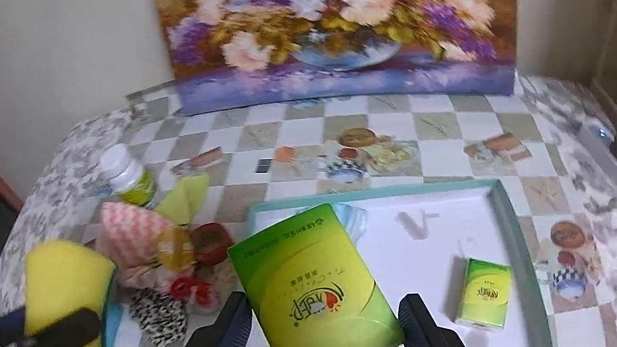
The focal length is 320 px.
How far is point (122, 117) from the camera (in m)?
0.62
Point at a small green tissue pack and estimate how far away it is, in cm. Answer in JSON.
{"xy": [484, 290], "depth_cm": 26.2}
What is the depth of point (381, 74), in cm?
46.1
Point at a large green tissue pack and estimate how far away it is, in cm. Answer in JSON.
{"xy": [316, 295], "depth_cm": 10.7}
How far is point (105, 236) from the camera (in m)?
0.33
